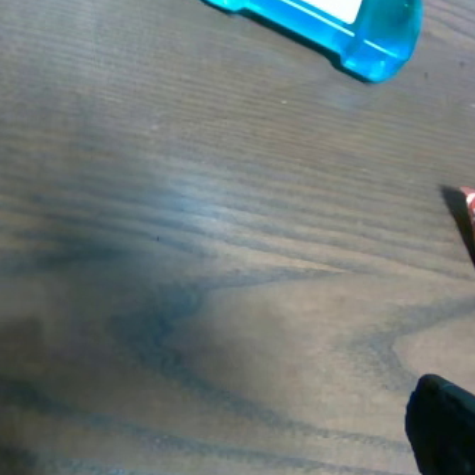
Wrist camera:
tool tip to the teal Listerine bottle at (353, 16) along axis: 20.6 centimetres.
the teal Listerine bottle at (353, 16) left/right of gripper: Right.
